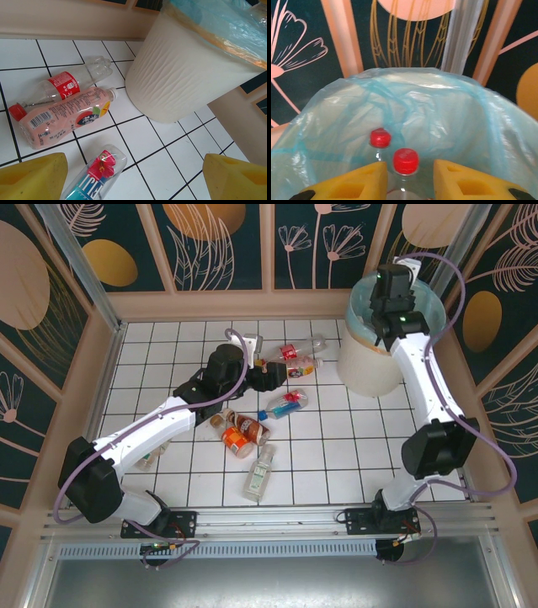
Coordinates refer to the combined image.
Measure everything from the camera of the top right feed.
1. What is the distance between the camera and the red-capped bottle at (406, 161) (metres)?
0.201 metres.
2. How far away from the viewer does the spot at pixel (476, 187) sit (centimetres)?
7.0 centimetres.
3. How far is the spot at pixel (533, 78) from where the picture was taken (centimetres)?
32.9 centimetres.
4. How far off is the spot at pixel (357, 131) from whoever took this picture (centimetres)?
25.5 centimetres.
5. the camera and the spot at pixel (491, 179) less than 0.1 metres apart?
Yes.
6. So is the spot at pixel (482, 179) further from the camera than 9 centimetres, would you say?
No.
